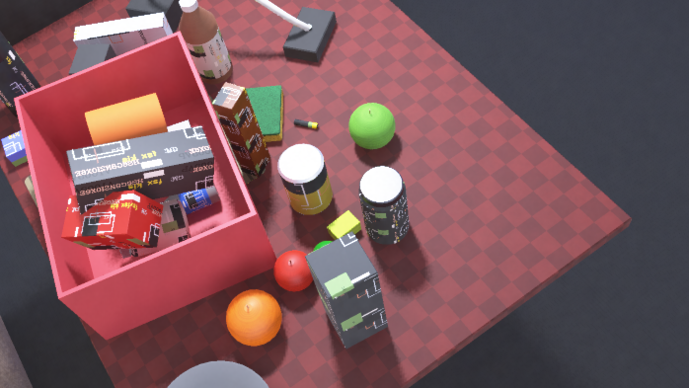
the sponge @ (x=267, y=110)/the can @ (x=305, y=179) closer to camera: The can.
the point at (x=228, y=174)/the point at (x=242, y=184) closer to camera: The point at (x=242, y=184).
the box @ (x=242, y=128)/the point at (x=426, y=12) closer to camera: The box @ (x=242, y=128).
